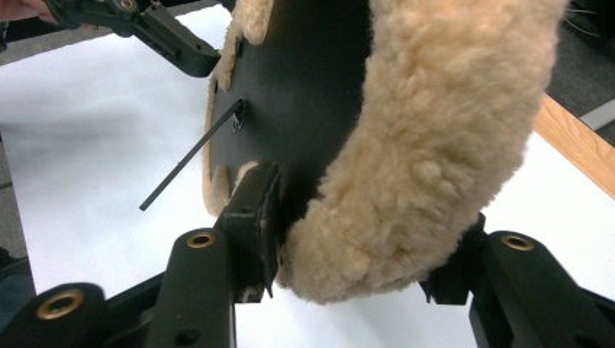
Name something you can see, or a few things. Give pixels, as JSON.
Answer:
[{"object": "thin black strip", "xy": [173, 174]}]

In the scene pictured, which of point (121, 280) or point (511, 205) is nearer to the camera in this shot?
point (121, 280)

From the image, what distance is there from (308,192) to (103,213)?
0.881 ft

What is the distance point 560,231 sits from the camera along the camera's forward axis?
301 millimetres

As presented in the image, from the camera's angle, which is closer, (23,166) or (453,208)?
(453,208)

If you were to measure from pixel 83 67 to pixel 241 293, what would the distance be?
1.339 ft

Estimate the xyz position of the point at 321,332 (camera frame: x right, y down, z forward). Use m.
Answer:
(0.011, 0.125, 0.247)

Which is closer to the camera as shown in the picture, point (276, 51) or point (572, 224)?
point (276, 51)

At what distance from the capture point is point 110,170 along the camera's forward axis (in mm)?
303

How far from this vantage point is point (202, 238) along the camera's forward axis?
0.072 meters

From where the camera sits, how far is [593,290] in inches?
10.83

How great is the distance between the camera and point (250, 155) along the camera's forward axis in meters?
0.161

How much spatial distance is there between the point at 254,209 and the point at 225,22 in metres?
0.415

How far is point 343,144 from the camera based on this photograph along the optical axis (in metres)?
0.075

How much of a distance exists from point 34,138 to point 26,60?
0.394ft

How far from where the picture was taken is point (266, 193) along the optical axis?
83 mm

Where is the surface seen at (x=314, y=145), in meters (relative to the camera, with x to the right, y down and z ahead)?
(0.002, -0.008, 0.087)

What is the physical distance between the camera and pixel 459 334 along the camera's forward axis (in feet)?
0.825
